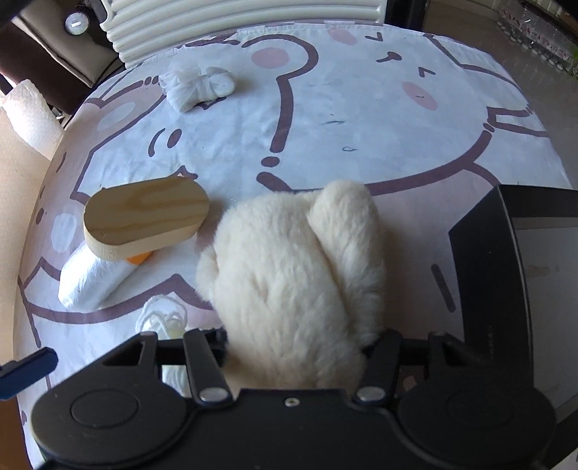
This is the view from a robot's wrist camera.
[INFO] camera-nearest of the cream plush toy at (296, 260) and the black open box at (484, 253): The cream plush toy
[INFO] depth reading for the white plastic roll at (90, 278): 15.9 cm
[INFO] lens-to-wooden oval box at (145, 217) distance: 15.1 cm
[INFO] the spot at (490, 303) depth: 12.3 cm
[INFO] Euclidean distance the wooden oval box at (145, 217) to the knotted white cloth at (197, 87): 15.8 cm
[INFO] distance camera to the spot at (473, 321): 14.1 cm
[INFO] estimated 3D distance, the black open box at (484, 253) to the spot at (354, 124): 15.3 cm
